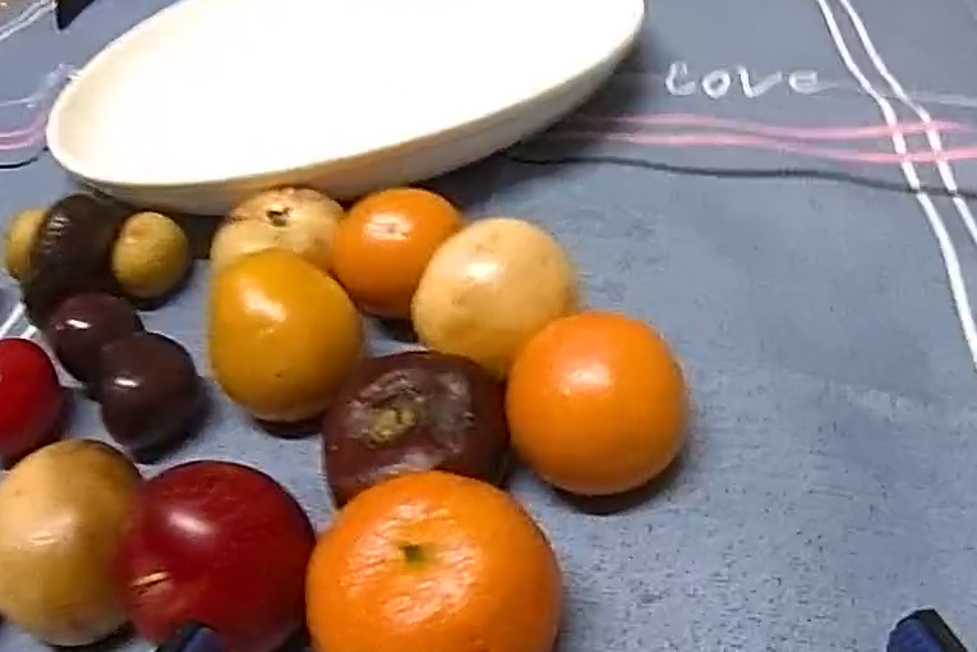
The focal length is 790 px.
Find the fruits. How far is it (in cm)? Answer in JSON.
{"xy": [240, 394], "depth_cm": 17.3}
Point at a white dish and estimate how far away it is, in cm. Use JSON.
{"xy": [342, 62], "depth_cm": 32.9}
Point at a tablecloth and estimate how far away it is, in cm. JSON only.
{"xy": [829, 457], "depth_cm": 17.1}
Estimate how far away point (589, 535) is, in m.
0.160
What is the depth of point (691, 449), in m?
0.174
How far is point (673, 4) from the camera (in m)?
0.360
